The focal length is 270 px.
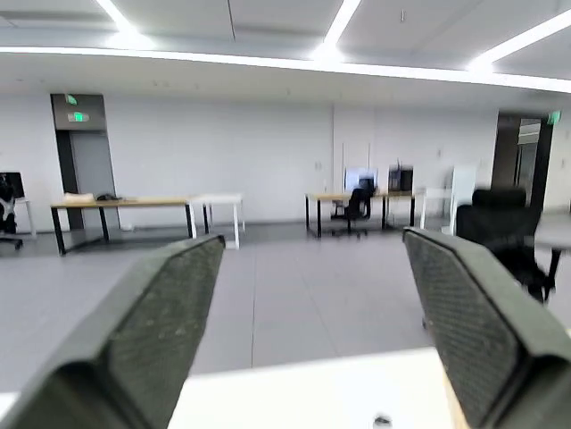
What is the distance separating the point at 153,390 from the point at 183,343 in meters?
0.012

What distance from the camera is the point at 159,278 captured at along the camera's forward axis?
0.063 m

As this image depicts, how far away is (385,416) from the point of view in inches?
13.30

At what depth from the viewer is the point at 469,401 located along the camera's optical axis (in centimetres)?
6.0

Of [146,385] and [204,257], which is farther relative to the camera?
[204,257]

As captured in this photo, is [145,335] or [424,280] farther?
[424,280]

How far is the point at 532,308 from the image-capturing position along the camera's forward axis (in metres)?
0.053

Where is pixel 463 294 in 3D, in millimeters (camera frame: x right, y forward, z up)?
(40, 63, -15)

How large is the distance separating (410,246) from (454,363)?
0.036 meters

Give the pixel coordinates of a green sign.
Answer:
(79, 116)

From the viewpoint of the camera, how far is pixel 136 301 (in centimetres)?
5.6

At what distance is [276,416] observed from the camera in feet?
1.112

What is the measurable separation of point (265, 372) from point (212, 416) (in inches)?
3.61

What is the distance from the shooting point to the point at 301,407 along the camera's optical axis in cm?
35.0

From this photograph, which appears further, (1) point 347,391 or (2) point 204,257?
(1) point 347,391

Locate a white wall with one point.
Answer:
(268, 153)

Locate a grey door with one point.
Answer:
[88,169]

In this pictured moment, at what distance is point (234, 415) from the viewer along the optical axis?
34.0 centimetres

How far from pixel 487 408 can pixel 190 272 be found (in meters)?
0.076

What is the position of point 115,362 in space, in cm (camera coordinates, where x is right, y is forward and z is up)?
(-3.3, 5.1, -2.5)
